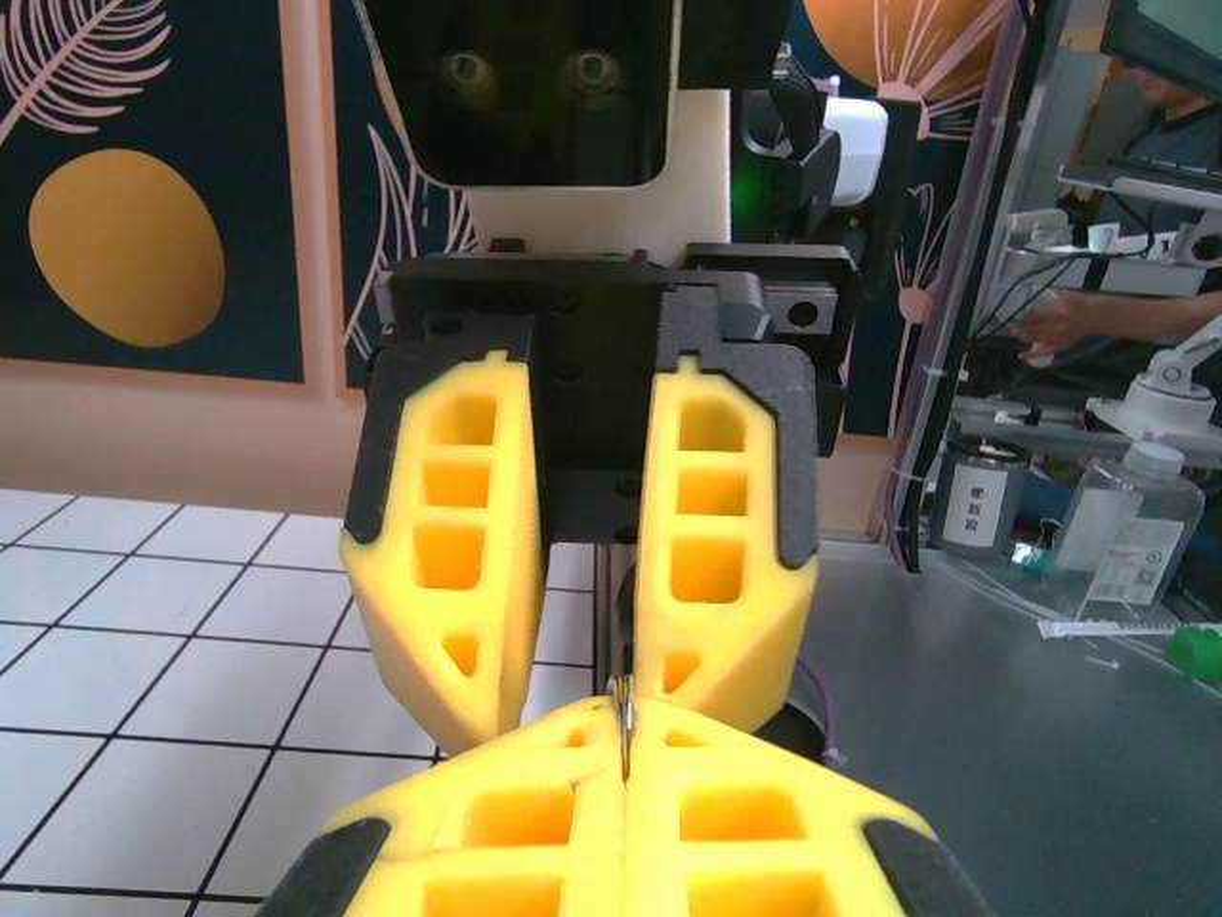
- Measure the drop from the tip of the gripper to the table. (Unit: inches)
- 12.1 inches.
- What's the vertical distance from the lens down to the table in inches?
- 14.8 inches.
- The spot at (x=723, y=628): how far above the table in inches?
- 12.4 inches.
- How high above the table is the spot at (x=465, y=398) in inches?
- 13.0 inches.
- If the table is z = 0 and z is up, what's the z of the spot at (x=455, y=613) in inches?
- 12.3 inches.
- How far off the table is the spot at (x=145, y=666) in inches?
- 0.0 inches.
